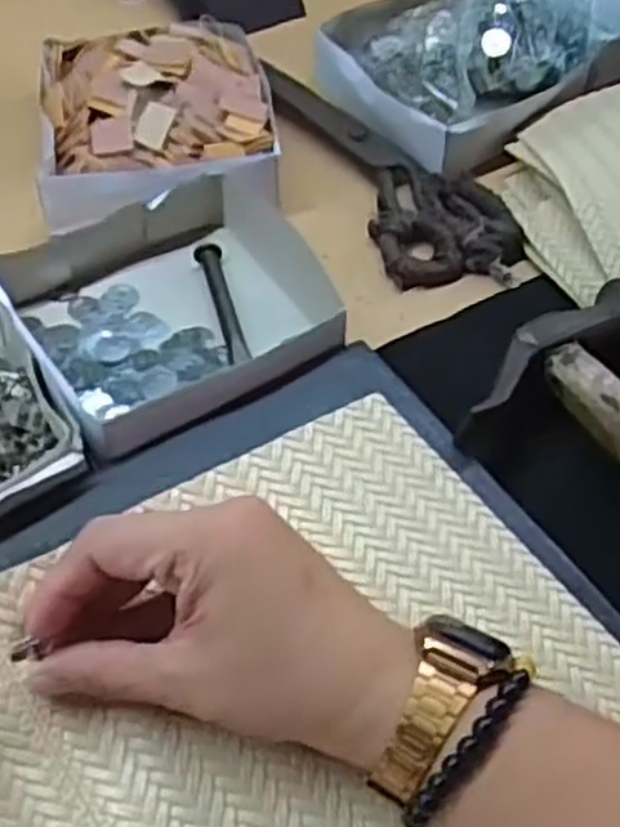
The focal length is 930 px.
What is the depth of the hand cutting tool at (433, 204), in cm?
54.5
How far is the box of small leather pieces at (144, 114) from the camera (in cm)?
52.6
